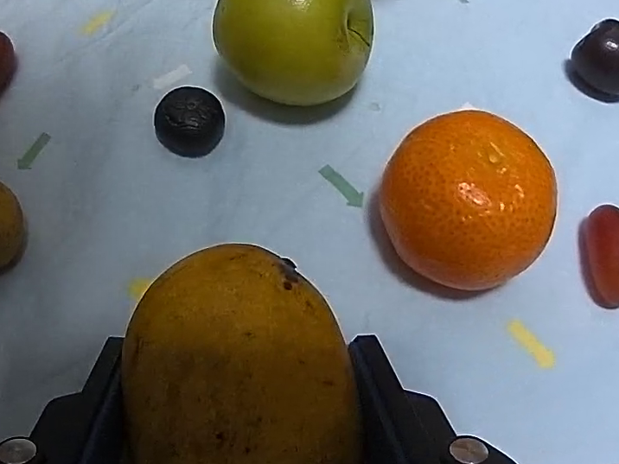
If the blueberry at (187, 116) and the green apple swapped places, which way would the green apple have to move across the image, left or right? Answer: Left
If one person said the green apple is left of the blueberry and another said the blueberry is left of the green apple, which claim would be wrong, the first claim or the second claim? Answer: The first claim
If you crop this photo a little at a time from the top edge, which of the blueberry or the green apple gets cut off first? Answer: The green apple
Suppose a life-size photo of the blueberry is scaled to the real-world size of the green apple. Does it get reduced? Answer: No
